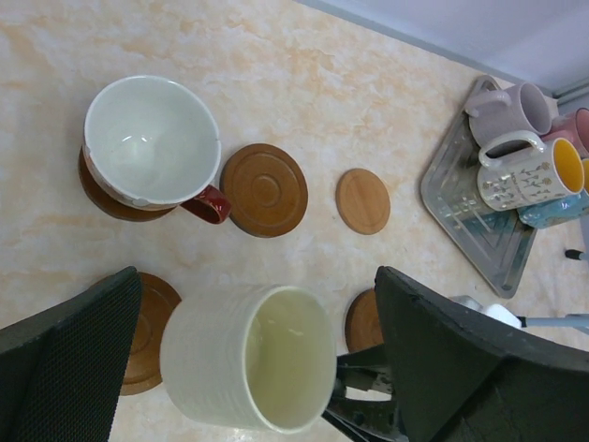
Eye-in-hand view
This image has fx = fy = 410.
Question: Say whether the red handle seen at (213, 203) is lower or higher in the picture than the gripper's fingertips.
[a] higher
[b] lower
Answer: [a] higher

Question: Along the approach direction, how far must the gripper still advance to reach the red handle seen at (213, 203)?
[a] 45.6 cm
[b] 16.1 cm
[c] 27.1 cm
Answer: [b] 16.1 cm

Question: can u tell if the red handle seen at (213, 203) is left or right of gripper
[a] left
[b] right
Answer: [a] left

